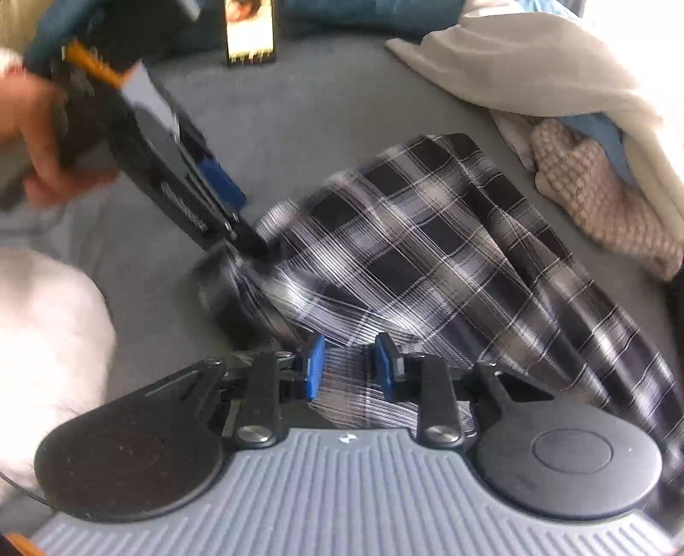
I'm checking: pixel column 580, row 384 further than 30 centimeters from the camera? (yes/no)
no
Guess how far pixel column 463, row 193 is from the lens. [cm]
roughly 26 centimeters
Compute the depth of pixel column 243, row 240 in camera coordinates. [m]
roughly 0.19 meters
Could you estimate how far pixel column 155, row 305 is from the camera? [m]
roughly 0.18 meters
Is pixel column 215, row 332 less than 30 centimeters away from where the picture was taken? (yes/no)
yes
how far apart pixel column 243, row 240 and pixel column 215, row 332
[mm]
roughly 59 millimeters
